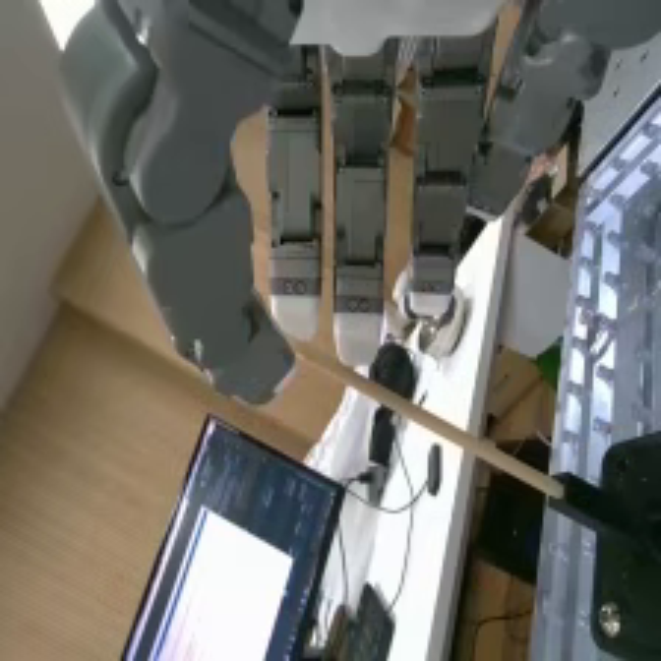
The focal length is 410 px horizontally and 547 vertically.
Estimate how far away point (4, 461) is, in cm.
232.6
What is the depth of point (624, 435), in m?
0.207
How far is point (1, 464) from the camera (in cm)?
232.2
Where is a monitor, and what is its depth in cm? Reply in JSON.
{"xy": [237, 573], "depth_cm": 81.6}
